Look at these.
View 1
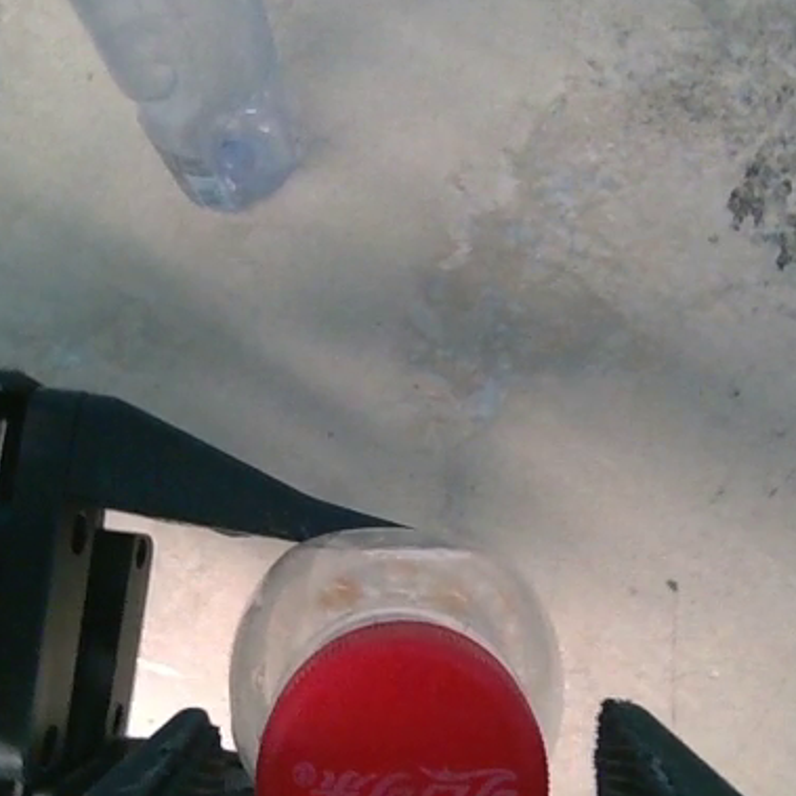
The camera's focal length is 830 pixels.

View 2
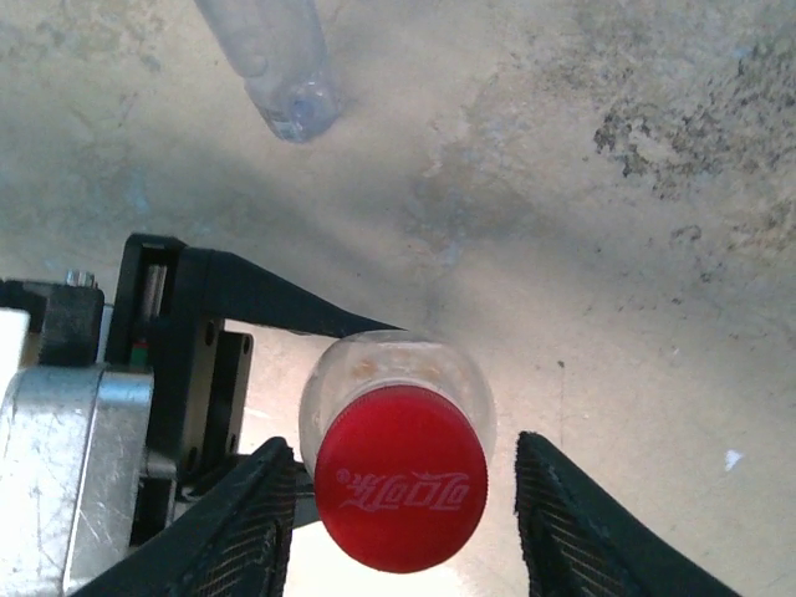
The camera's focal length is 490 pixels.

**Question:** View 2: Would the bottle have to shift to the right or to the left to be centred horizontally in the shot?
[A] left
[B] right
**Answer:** [B] right

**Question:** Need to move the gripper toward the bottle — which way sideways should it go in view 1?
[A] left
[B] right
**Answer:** [A] left

